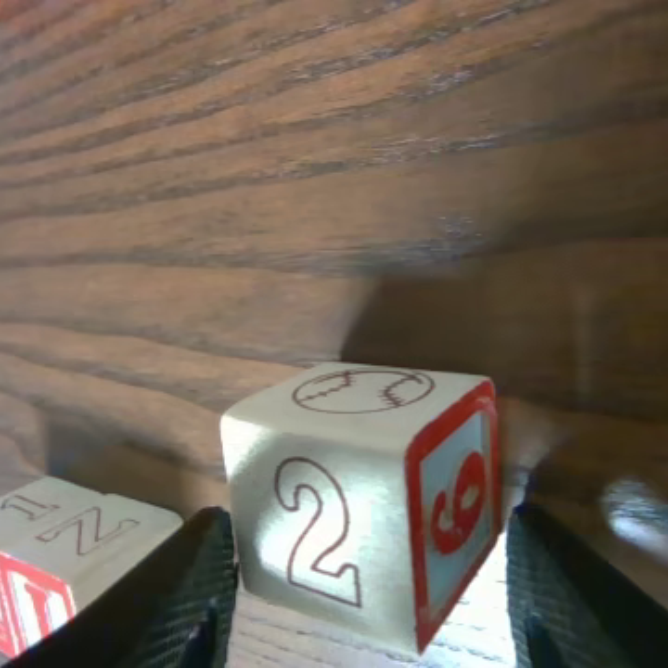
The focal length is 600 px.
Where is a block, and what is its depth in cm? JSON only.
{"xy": [360, 446], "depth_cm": 7.4}
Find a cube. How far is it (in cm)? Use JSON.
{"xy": [51, 540], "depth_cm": 13.7}
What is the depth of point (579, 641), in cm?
6.6
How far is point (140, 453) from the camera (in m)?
0.148
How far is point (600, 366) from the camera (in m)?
0.084
